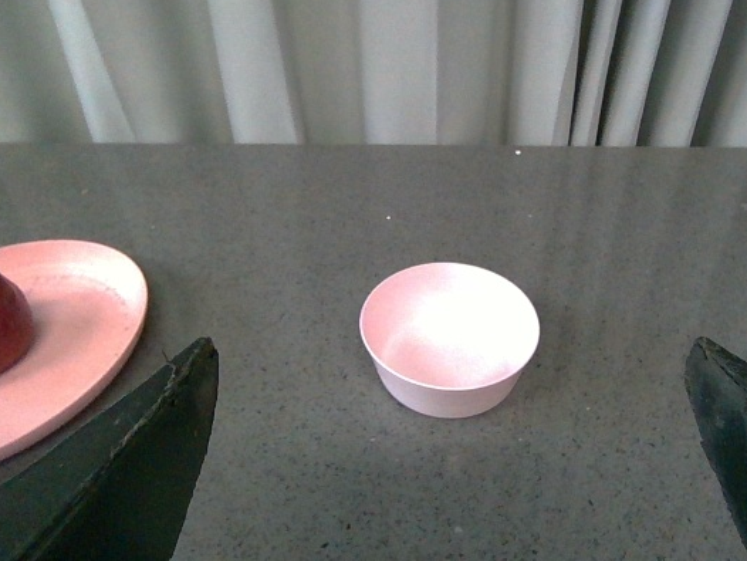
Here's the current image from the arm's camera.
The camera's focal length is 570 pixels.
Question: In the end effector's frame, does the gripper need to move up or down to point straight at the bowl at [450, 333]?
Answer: Down

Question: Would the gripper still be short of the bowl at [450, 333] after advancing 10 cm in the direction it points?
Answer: Yes

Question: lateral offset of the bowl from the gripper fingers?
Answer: 2.6 cm to the right

